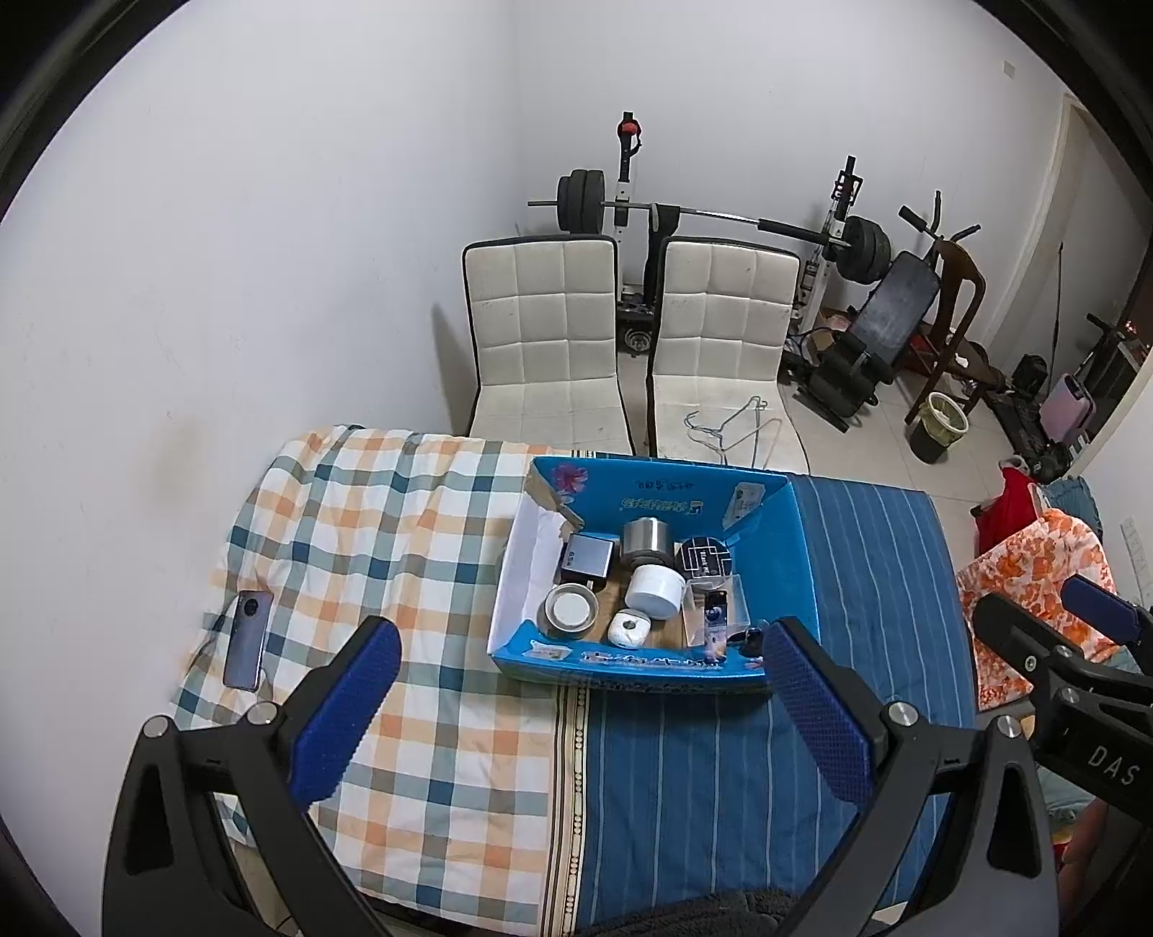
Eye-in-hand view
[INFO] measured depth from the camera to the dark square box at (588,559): 54.8 cm.
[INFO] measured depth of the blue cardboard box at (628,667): 40.8 cm.
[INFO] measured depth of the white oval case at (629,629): 49.6 cm.
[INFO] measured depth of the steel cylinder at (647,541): 53.1 cm.
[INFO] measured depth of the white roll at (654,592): 49.3 cm.
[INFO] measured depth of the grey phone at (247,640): 48.9 cm.
